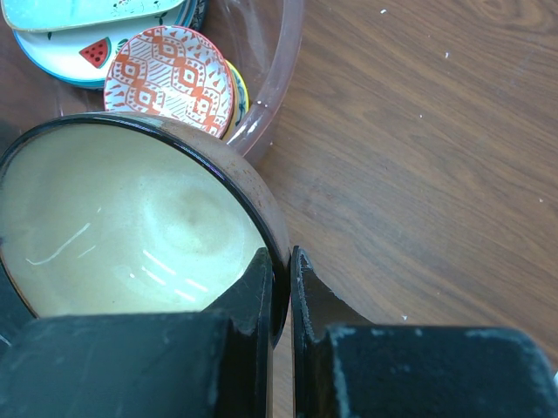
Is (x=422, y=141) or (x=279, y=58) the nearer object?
(x=279, y=58)

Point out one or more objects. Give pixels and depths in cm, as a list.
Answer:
- red-patterned bowl (170,74): 32.8 cm
- watermelon plate (75,57): 35.9 cm
- reddish-brown bowl (132,218): 16.9 cm
- plastic bin (292,53): 21.9 cm

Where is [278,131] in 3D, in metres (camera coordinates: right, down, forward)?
(-0.008, -0.091, 0.378)

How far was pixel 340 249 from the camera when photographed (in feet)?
1.19

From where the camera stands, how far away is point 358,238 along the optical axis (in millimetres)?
362

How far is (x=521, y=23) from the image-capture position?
0.37m

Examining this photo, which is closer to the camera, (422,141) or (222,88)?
(222,88)

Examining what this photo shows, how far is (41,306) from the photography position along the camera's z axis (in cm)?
15.9

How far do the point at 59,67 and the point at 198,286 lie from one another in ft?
1.07

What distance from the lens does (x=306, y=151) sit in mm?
374

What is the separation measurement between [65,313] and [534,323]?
0.40 m

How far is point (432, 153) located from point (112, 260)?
321 mm

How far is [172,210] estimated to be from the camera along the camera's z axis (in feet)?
0.56

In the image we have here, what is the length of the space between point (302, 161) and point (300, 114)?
53mm

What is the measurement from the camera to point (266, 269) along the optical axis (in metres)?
0.11

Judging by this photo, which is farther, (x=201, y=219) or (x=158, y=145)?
(x=201, y=219)

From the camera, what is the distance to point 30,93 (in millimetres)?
408

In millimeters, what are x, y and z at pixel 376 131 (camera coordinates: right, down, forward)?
(97, -90, 370)
